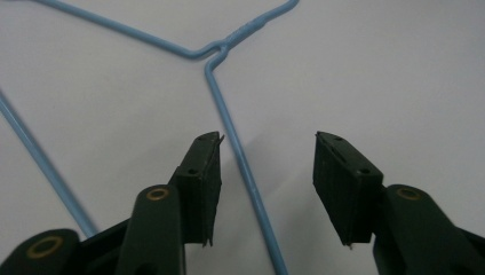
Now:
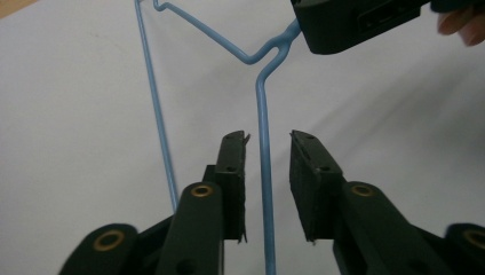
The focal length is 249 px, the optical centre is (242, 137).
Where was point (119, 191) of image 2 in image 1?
[17, 209]
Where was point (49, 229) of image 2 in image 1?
out of view
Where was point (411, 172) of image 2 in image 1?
[411, 167]
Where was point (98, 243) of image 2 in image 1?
on the gripper
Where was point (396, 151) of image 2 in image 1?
[393, 141]
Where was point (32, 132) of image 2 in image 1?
out of view
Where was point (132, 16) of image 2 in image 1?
out of view
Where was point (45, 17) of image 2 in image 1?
out of view
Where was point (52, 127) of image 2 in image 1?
out of view
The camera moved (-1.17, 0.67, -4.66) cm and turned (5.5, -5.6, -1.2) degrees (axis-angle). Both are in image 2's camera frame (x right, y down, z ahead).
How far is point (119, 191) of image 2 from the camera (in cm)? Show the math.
Match in image 1: (17, 209)
Lens distortion: small
Corrected for the turn = (17, 209) rotated by (-5.5, 5.6, 1.2) degrees = (50, 225)
Shift in x = 50 - 119 = -69 px
Pixels from centre = 50 - 242 = -192 px
Depth = (focal length × move right - pixels from centre × move ahead) / shift = (249 × (-1.17) - (-192) × (-4.66)) / (-69) = (-291.33 - 894.72) / (-69) = -1186.05 / (-69) = 17.2 cm
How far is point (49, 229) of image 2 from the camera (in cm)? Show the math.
Match in image 1: out of view, so can't triangulate
Depth by eye ≈ 16.2 cm
